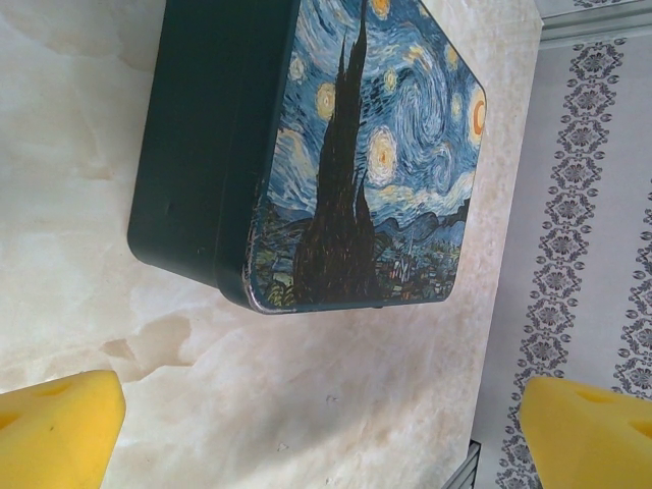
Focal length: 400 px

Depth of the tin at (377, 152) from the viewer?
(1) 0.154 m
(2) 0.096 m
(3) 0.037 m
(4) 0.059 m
1
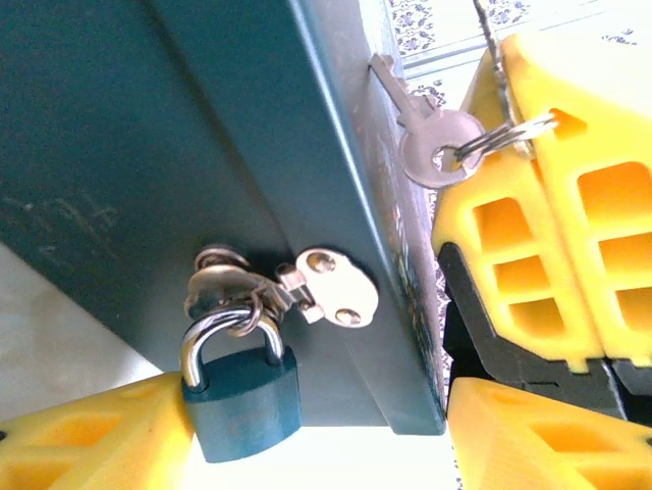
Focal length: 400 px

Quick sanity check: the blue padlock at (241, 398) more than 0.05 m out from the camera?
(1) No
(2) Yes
2
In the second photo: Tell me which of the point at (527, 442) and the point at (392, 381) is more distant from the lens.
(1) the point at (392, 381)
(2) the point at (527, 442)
1
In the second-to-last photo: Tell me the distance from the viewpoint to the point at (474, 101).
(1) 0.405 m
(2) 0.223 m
2
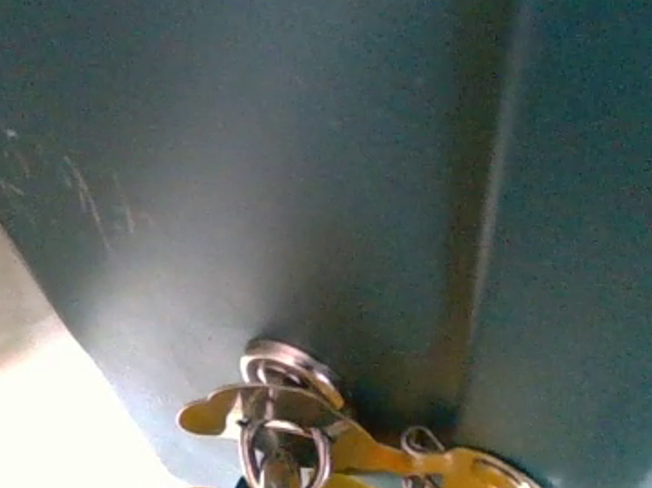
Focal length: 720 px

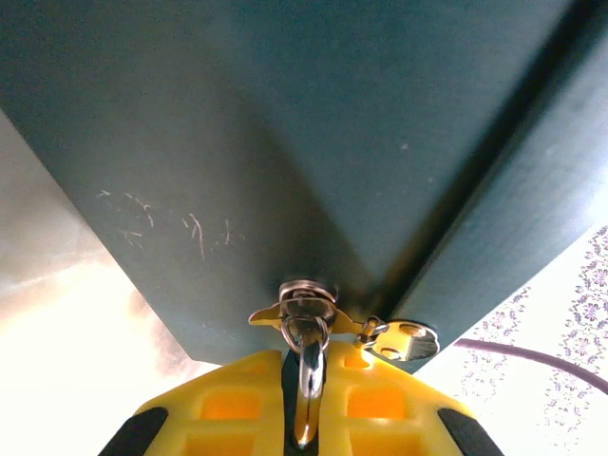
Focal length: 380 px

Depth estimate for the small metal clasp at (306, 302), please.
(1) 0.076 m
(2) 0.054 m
1
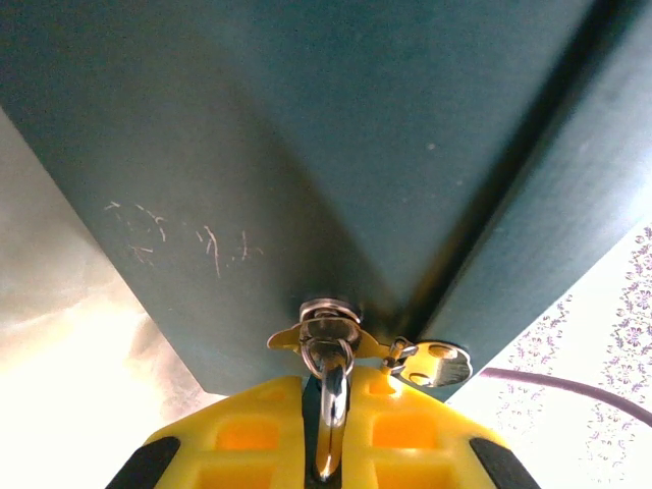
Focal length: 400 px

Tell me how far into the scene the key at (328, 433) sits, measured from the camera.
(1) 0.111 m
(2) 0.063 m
2
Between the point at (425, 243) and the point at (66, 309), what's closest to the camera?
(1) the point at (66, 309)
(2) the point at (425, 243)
2
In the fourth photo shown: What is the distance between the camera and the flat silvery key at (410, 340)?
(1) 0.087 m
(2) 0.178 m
1
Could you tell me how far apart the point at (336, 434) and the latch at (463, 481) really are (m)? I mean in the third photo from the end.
0.016 m
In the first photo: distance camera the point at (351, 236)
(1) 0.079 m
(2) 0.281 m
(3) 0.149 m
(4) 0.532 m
3
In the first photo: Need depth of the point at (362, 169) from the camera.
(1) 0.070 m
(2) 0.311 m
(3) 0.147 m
3
